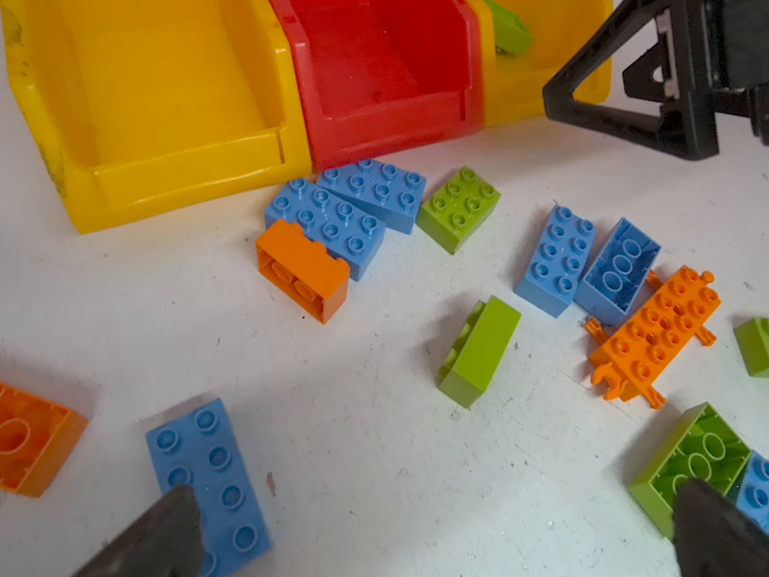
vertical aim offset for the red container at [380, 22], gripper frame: Up by 65 mm
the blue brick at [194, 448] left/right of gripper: Left
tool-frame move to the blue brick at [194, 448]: Left by 101 mm, down by 77 mm, forward by 82 mm
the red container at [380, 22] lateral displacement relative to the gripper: Left by 39 mm
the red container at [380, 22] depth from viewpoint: 396 mm
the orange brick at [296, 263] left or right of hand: Left
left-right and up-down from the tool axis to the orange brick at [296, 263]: Left by 67 mm, down by 29 mm
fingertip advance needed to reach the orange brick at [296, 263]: 150 mm
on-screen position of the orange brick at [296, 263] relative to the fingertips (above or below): Above
